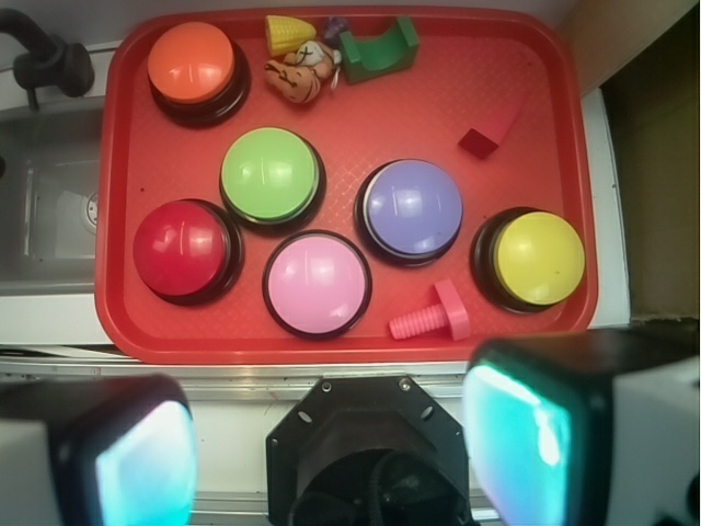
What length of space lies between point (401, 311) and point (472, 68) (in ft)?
0.740

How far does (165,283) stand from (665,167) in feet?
1.357

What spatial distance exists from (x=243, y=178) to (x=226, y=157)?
0.022m

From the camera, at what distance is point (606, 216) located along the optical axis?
0.309 m

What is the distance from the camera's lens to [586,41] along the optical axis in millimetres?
276

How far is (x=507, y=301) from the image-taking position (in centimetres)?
27.8

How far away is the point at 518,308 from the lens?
0.914 ft

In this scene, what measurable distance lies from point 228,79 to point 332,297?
0.192 metres

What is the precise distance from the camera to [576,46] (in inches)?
11.38

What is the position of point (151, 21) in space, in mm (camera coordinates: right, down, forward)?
(-158, -216, 296)

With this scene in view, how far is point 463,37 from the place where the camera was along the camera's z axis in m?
0.315

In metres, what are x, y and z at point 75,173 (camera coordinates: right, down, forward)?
(-0.223, -0.082, 0.298)

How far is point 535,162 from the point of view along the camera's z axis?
308mm

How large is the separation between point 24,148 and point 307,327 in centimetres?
30.1

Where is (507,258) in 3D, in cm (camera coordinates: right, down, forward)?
(12.9, -0.8, 26.3)

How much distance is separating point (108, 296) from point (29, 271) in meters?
0.085

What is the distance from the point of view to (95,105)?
30.3 centimetres

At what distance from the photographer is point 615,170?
31.3 centimetres
